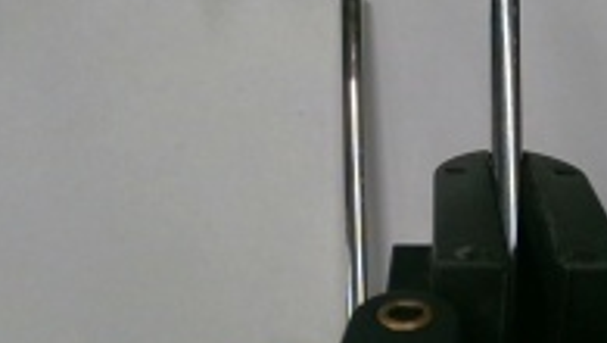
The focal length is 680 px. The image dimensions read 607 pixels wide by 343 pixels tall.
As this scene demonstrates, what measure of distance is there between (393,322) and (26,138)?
0.607ft

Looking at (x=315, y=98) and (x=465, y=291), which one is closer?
(x=465, y=291)

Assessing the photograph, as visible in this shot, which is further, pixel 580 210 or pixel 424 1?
pixel 424 1

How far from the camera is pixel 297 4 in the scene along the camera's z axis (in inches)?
8.86

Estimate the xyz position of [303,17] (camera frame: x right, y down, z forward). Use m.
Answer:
(0.001, -0.050, 0.222)

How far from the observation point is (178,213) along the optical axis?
19.9 centimetres

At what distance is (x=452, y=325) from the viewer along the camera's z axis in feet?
0.216

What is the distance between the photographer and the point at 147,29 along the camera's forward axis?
236mm

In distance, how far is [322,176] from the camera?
0.193m

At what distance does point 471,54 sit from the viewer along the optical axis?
198 millimetres

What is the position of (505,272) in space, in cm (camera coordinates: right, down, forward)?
(2.2, 1.1, 7.2)

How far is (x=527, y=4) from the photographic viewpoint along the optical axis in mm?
202

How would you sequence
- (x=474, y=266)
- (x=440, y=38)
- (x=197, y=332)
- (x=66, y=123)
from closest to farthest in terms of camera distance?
(x=474, y=266)
(x=197, y=332)
(x=440, y=38)
(x=66, y=123)

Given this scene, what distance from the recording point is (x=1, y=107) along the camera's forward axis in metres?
0.235

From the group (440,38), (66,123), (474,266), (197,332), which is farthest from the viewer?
(66,123)

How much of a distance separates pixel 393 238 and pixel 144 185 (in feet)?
0.247

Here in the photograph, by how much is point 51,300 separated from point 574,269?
161 millimetres

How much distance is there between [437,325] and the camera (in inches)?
2.61

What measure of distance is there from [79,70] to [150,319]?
92 mm

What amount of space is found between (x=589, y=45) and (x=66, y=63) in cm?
16.7

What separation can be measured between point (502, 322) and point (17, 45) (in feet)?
0.714

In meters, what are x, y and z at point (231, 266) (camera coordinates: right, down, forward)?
(-0.018, 0.025, 0.187)
